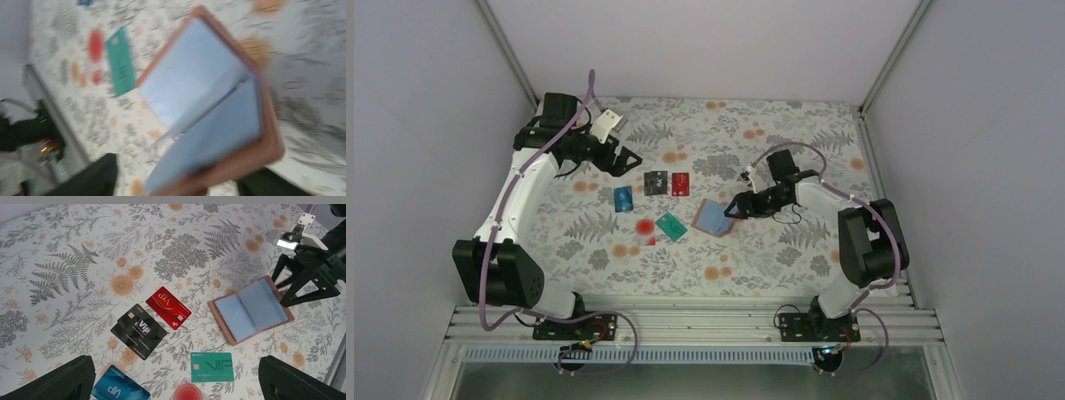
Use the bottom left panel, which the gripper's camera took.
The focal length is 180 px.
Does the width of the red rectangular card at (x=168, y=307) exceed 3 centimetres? yep
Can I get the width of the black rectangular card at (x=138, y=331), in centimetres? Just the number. 8.8
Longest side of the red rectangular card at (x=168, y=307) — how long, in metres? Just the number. 0.086
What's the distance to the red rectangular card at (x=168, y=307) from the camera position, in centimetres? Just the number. 36.6
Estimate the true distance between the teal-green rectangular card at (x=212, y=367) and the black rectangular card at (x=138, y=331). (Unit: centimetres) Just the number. 15.7
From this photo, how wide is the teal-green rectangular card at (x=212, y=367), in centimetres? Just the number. 5.4
